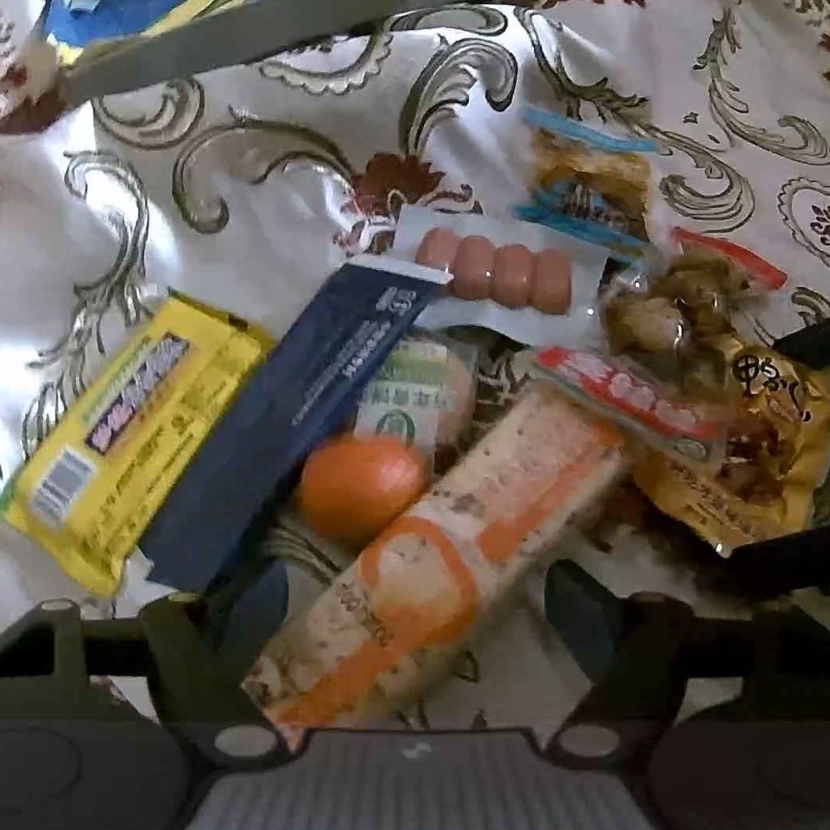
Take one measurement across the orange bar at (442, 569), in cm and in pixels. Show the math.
True size: about 3.3 cm
Endpoints: (395, 521), (488, 616)
Apparent size = sqrt((488 - 395)^2 + (616 - 521)^2) = 133 px
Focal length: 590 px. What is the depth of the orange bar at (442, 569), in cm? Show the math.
Distance = focal length * true size / apparent size = 590 * 3.3 / 133 = 14.6 cm
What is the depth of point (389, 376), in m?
0.19
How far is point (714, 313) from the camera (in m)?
0.20
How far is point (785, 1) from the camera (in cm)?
26.3
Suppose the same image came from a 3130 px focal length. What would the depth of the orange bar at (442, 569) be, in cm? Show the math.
Distance = focal length * true size / apparent size = 3130 * 3.3 / 133 = 77.7 cm
